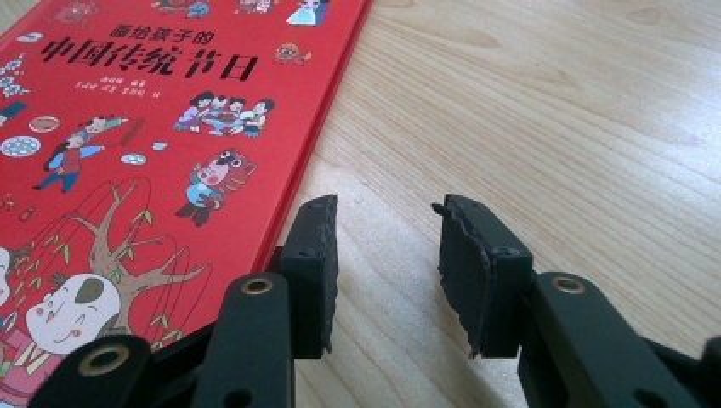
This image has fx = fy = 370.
- depth of the spot at pixel (312,155): 5.6 in
- depth of the spot at pixel (354,34): 6.7 in
- depth of the spot at pixel (665,85): 5.7 in
